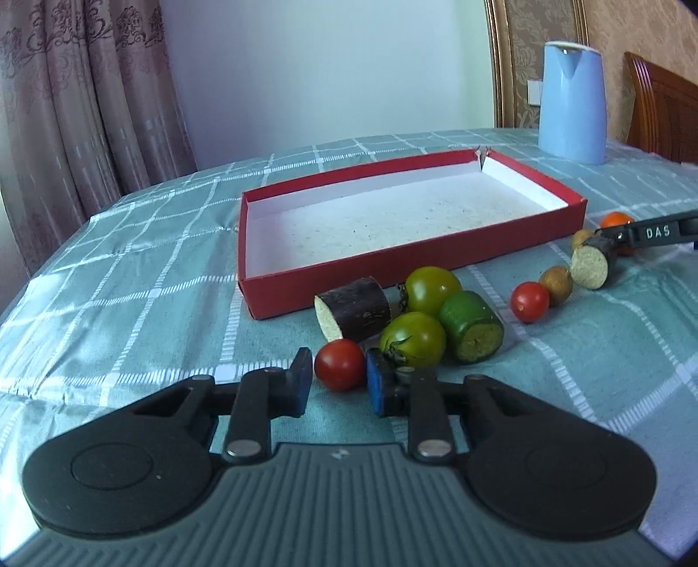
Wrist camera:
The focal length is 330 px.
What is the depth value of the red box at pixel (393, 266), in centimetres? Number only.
21.9

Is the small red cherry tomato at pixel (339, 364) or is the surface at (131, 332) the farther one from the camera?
surface at (131, 332)

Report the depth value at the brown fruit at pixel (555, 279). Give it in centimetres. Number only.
18.1

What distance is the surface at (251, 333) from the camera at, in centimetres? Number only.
20.9

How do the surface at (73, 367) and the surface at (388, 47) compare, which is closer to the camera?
surface at (73, 367)

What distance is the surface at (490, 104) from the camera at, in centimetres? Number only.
100.9

